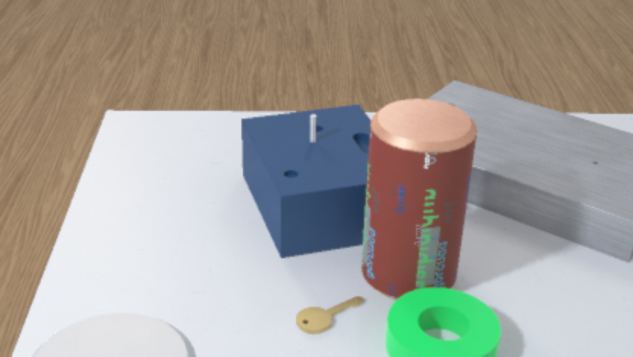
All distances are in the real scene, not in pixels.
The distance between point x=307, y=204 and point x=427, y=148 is 11.7 cm.
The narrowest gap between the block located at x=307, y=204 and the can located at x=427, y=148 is 1.0 cm.
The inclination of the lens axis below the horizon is 31 degrees.
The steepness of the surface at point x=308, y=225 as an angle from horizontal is 90 degrees.
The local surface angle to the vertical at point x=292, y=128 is 90 degrees.
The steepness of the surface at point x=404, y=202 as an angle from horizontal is 90 degrees.
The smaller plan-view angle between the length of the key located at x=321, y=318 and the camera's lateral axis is 26 degrees.
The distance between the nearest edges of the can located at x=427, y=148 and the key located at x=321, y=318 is 1.1 cm.
